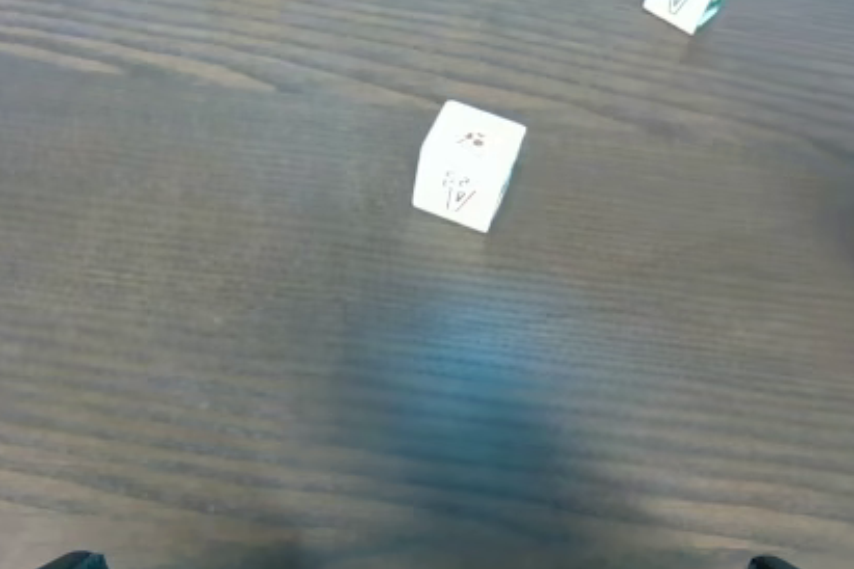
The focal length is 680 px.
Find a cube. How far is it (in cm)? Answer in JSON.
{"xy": [476, 140], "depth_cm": 23.2}
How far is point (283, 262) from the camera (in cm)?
23.3
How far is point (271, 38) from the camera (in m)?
0.29
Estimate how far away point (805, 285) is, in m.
0.26
